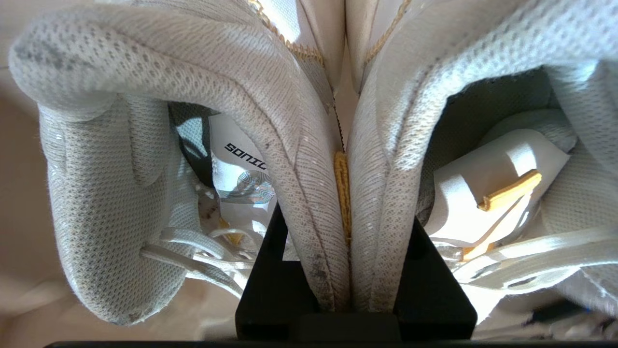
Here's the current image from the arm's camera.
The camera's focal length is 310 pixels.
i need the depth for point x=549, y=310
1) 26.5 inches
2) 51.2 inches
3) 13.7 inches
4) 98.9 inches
1

